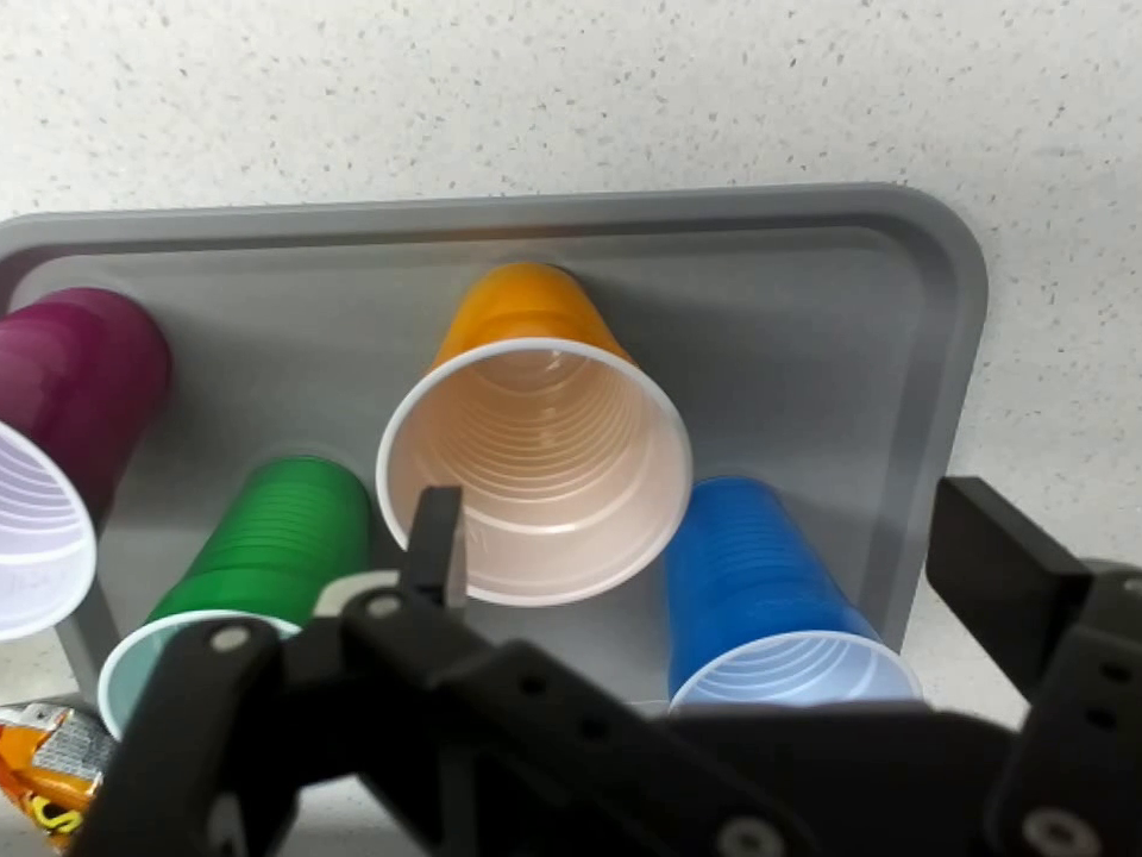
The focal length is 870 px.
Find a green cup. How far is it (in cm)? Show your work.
Pixel: (286, 543)
Opposite edges: (100, 711), (356, 477)
Span in the image = √((356 − 100)² + (711 − 477)²) = 347 px
Physical span ≈ 13.8 cm
Depth = focal length × physical span ÷ span in the image = 870 × 13.8 ÷ 347 = 34.6 cm
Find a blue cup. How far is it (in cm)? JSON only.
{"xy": [772, 638], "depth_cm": 29.1}
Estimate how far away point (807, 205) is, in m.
0.331
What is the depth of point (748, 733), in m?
0.089
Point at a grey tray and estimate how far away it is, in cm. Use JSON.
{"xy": [789, 299], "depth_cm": 35.8}
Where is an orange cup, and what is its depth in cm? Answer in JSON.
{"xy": [534, 420], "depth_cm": 35.4}
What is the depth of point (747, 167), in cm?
33.2
